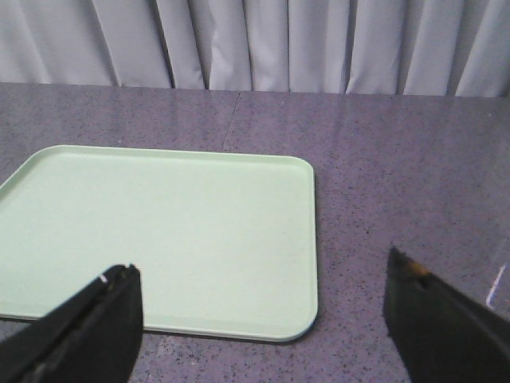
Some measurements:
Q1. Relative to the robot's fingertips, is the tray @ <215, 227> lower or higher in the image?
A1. higher

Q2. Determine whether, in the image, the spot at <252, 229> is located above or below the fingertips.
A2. above

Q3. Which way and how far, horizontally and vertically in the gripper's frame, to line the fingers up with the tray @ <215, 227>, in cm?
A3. left 4.5 cm / down 12.4 cm

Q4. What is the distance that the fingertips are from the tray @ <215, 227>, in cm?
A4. 31.2 cm

